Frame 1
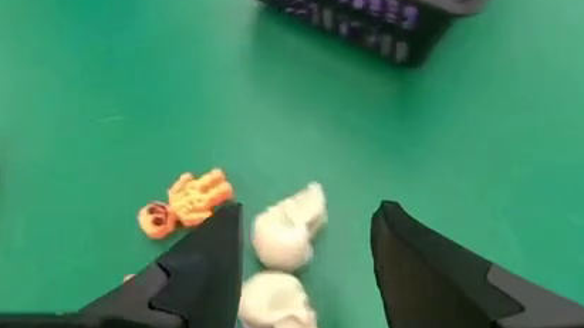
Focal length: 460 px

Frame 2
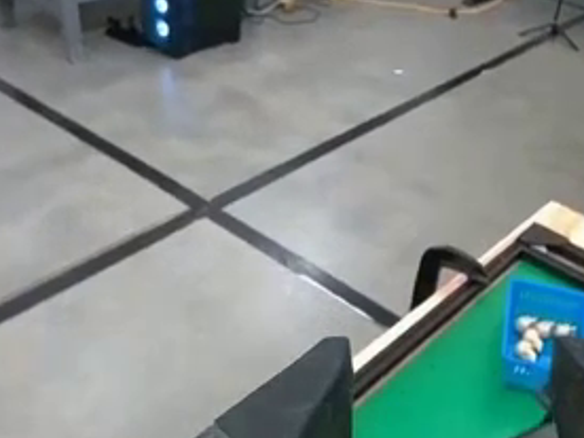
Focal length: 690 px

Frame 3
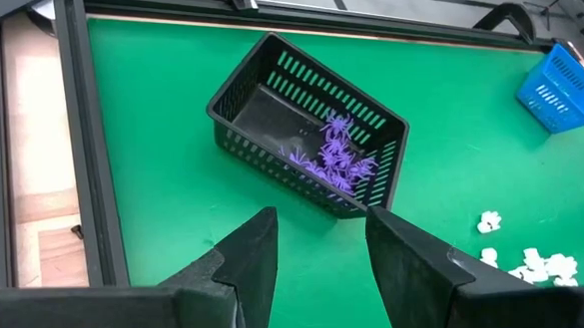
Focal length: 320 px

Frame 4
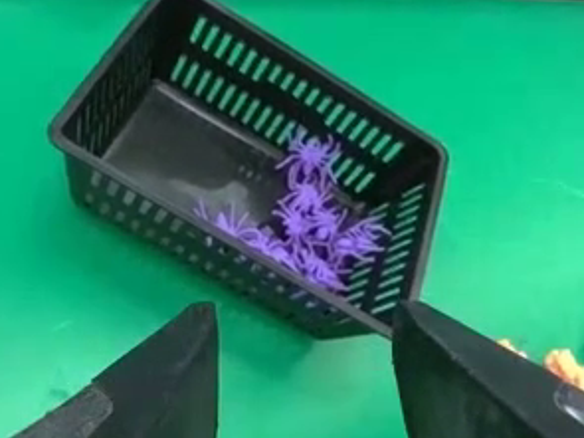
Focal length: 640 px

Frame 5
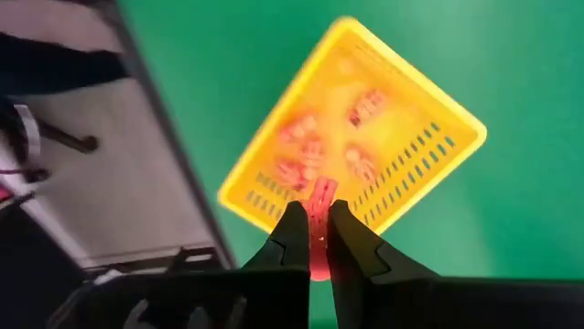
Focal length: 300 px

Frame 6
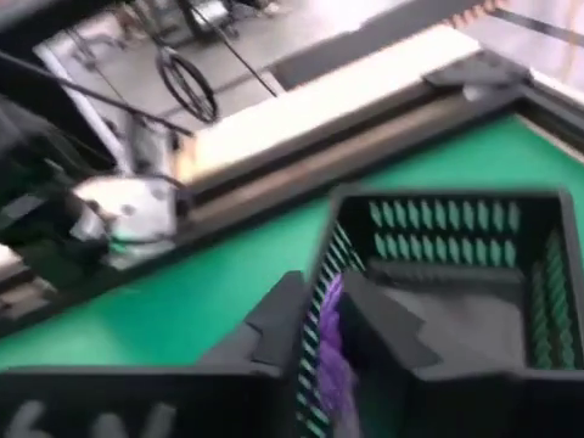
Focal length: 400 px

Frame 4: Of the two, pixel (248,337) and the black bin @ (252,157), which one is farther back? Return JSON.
{"estimate": "black bin @ (252,157)"}

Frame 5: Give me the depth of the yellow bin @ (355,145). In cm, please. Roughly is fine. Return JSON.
{"estimate_cm": 24}

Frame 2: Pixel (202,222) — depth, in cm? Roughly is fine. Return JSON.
{"estimate_cm": 246}

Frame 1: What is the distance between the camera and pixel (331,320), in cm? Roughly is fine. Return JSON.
{"estimate_cm": 16}

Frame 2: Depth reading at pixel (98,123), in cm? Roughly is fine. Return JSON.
{"estimate_cm": 302}

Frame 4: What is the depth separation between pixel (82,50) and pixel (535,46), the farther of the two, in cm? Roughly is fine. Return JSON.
{"estimate_cm": 22}

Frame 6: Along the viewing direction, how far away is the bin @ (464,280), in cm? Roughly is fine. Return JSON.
{"estimate_cm": 23}

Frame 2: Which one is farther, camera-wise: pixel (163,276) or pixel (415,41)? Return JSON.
{"estimate": "pixel (415,41)"}

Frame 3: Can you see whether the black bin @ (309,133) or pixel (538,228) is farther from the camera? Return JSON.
{"estimate": "pixel (538,228)"}

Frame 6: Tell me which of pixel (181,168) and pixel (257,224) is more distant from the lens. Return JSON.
{"estimate": "pixel (181,168)"}

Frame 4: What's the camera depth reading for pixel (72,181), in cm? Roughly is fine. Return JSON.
{"estimate_cm": 24}

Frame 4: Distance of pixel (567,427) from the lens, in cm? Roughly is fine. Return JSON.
{"estimate_cm": 7}

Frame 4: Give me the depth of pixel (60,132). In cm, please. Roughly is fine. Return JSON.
{"estimate_cm": 22}

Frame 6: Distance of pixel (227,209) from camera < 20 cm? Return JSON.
{"estimate": false}

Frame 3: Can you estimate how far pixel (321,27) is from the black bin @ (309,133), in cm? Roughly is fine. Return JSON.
{"estimate_cm": 16}

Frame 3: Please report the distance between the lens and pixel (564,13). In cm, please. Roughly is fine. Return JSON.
{"estimate_cm": 418}

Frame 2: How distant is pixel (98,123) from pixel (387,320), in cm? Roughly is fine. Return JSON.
{"estimate_cm": 161}

